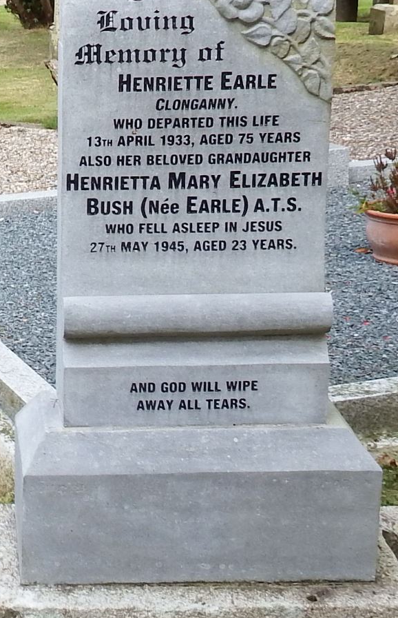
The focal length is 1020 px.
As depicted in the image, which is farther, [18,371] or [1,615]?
[18,371]

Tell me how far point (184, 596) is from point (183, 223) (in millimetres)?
1085

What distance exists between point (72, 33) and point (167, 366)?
38.9 inches

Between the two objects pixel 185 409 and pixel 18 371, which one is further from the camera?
pixel 18 371

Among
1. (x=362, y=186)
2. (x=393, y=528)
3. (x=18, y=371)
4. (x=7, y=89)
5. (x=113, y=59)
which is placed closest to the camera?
(x=113, y=59)

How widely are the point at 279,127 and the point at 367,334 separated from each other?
89.6 inches

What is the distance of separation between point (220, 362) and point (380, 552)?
0.80 meters

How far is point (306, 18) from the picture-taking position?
9.21 ft

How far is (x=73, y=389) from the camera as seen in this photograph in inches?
118

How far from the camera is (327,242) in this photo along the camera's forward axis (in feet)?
22.1

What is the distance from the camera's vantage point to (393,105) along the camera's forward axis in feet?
36.9

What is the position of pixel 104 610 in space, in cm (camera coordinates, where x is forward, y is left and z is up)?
(290, 27, -86)

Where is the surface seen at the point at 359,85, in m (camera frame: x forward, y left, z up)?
(12.55, -1.99, 2.77)

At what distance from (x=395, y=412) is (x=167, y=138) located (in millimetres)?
1818

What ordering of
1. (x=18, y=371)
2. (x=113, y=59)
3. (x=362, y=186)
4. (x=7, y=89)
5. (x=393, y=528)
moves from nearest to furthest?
(x=113, y=59) < (x=393, y=528) < (x=18, y=371) < (x=362, y=186) < (x=7, y=89)

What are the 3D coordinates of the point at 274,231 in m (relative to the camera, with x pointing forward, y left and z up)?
(2.96, -0.22, 0.23)

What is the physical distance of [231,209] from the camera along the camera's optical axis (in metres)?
2.94

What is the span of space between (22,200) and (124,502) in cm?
503

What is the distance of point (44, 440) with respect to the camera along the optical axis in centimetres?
298

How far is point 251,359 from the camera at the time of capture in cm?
303

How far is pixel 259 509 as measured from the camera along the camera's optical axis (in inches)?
118

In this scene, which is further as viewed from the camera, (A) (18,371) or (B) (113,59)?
(A) (18,371)

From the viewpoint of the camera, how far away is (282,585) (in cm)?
304
